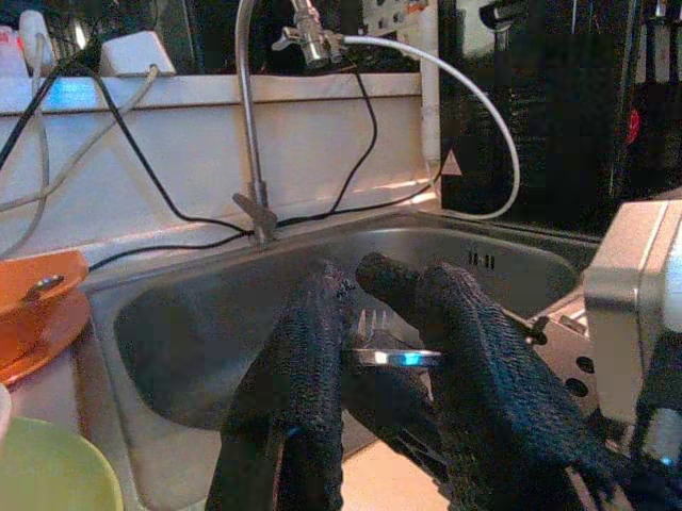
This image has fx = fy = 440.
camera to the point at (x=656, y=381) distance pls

Close to 7.9 centimeters.

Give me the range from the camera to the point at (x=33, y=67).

It's roughly 47.9 centimeters from the lens.

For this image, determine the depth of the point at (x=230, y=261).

It's 56.8 centimeters away.

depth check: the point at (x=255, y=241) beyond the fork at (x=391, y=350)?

yes

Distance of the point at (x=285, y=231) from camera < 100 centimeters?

yes

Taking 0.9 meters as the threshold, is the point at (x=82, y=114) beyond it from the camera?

no

